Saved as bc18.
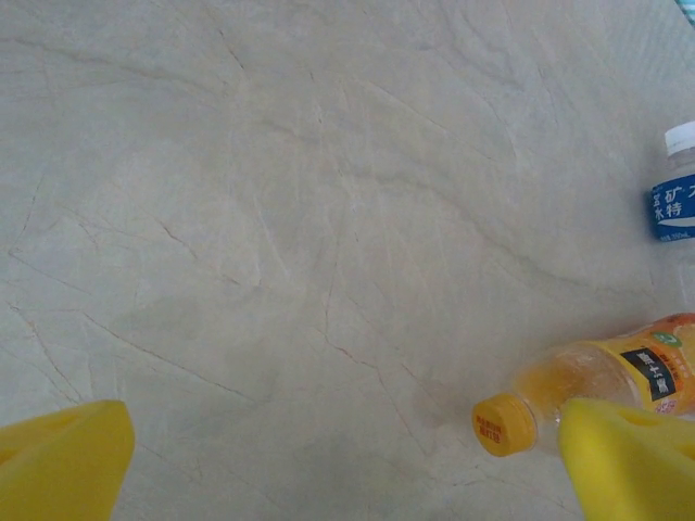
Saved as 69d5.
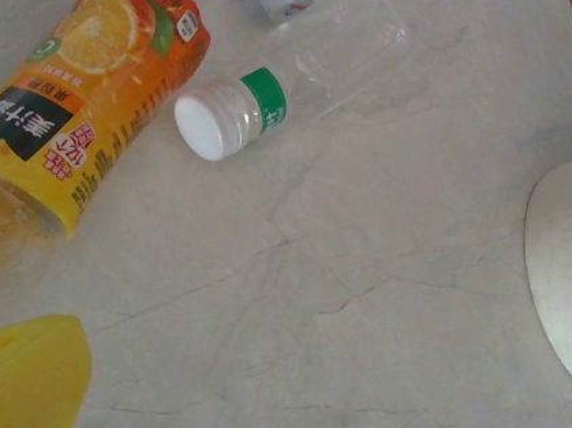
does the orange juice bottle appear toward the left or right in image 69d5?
left
